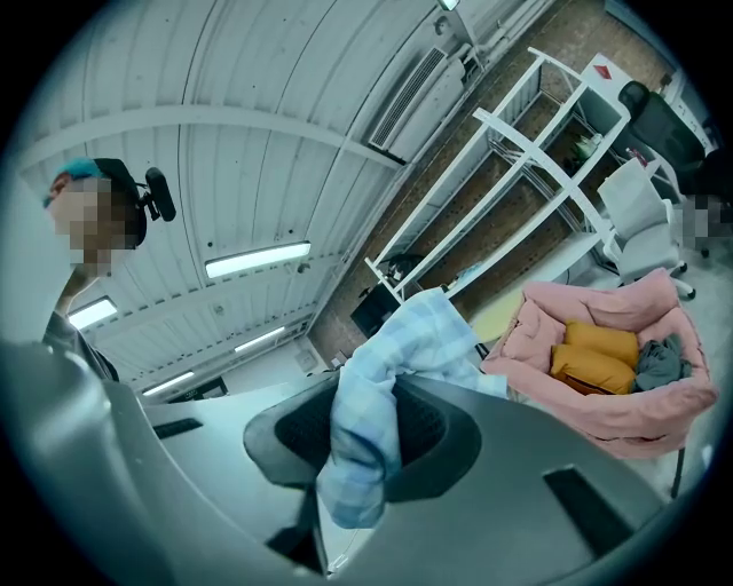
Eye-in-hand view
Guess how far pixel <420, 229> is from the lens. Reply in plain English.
In camera coordinates, pixel <420, 229> has a depth of 2.26m.
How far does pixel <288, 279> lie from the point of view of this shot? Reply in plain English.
From where the picture was taken, pixel <288, 279> is about 3.22m away.
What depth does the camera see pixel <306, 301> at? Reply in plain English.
In this image, the depth of pixel <306, 301> is roughly 4.55m.
